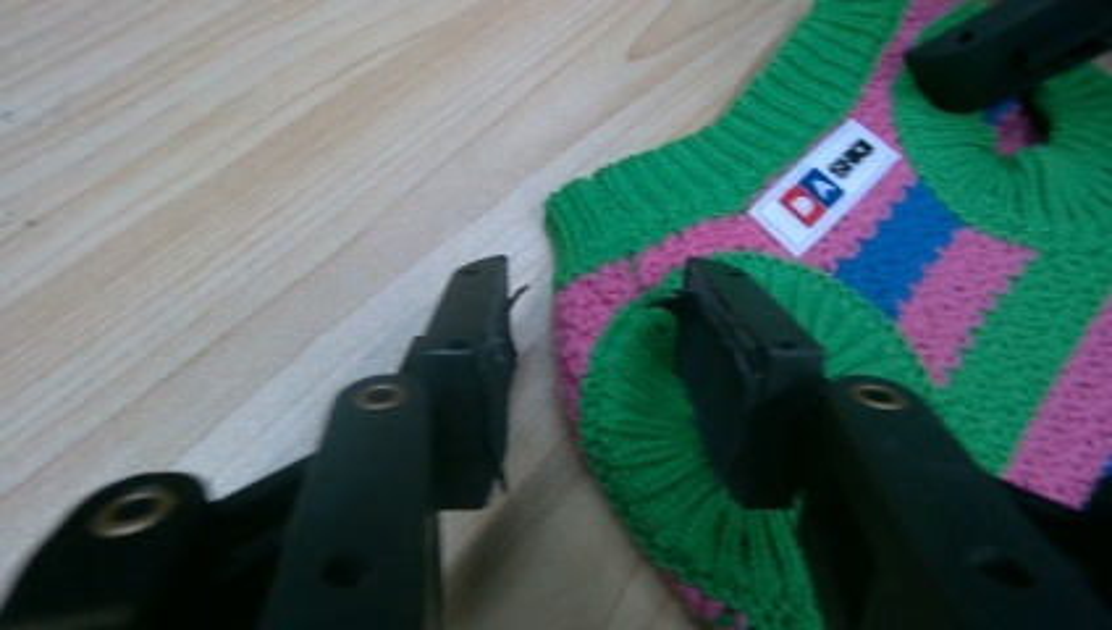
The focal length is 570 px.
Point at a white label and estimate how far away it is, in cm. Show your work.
Pixel: (816, 192)
Endpoints: (801, 161), (848, 208)
Span in the image = sqrt((848 - 801)**2 + (208 - 161)**2) = 66 px
Real span ~ 1.4 cm
Depth = focal length * real span / span in the image = 570 * 1.4 / 66 = 12.1 cm
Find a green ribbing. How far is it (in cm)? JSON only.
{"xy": [646, 195], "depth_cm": 12.0}
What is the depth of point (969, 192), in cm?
12.7
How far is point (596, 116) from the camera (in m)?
0.138
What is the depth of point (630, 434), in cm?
9.1
